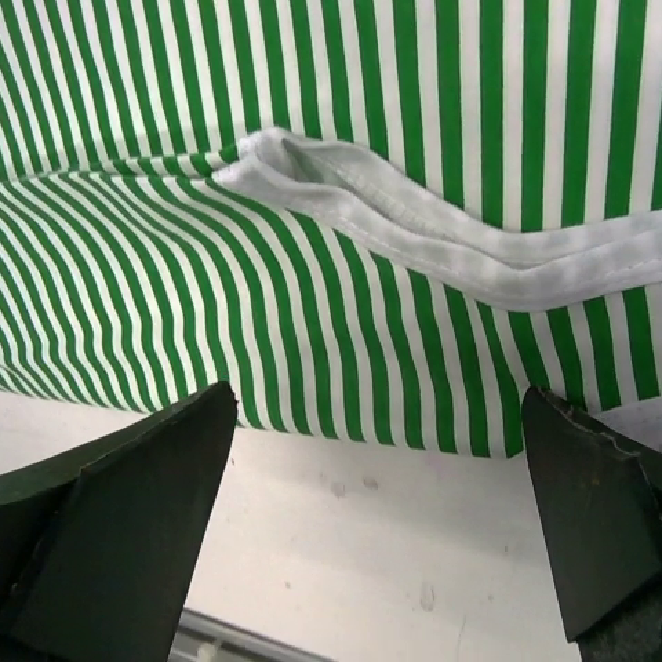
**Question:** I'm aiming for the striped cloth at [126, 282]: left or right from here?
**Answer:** left

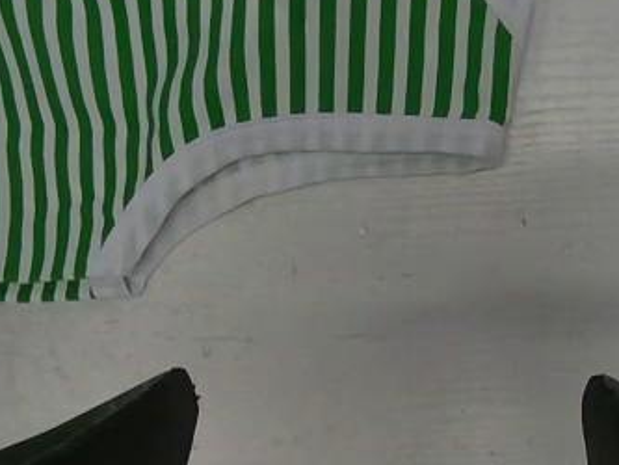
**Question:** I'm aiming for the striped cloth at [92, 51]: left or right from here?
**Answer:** left

